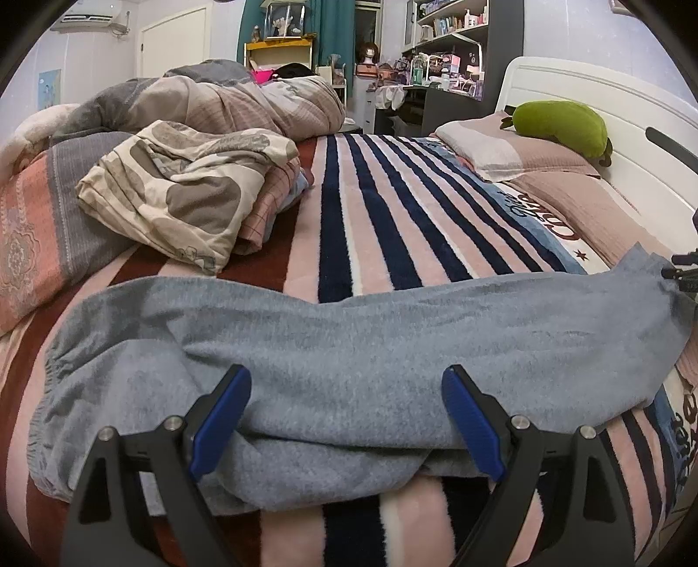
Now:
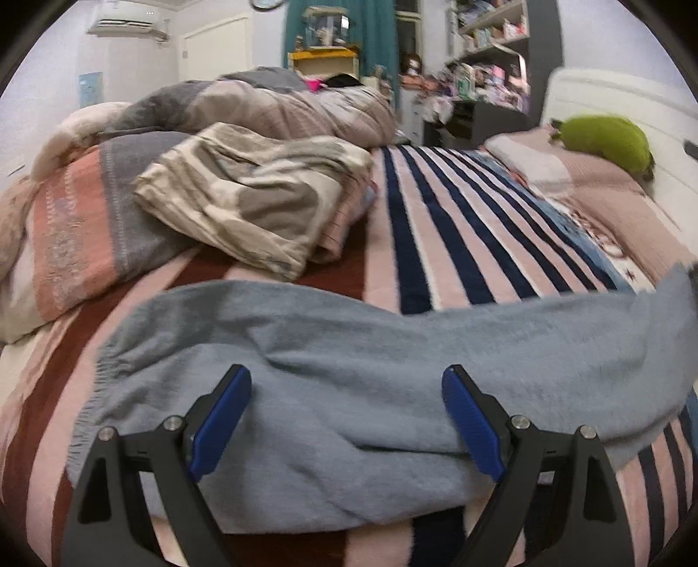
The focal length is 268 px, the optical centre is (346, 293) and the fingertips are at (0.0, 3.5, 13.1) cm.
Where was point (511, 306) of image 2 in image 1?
[436, 289]
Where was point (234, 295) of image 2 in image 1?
[154, 291]
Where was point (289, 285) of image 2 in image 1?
[203, 278]
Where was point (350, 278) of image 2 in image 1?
[273, 268]
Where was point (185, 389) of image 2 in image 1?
[113, 383]
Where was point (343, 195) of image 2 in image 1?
[266, 186]
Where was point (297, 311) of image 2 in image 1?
[208, 303]
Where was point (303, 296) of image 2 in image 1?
[214, 288]
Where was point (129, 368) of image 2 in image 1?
[70, 368]
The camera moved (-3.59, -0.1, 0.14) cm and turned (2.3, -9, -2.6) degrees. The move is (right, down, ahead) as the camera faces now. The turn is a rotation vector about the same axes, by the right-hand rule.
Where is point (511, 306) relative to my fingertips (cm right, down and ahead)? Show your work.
Match in image 1: (436, 289)
Lens distortion: too large to triangulate
Depth: about 22.1 cm
Right of the camera: about 15.7 cm
Down from the camera: about 1.2 cm
From the fingertips = (right, down, depth) - fingertips = (15.7, 1.2, 22.1) - (0.0, 3.5, 13.1) = (15.7, -2.3, 9.0) cm
Between the fingers? no
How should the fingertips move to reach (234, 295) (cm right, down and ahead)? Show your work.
Match in image 1: (154, 291)
Lens distortion: too large to triangulate
Depth: about 18.0 cm
Right of the camera: about -8.0 cm
Down from the camera: about 0.1 cm
From the fingertips = (right, down, depth) - fingertips = (-8.0, 0.1, 18.0) - (0.0, 3.5, 13.1) = (-8.0, -3.4, 4.9) cm
Between the fingers? no
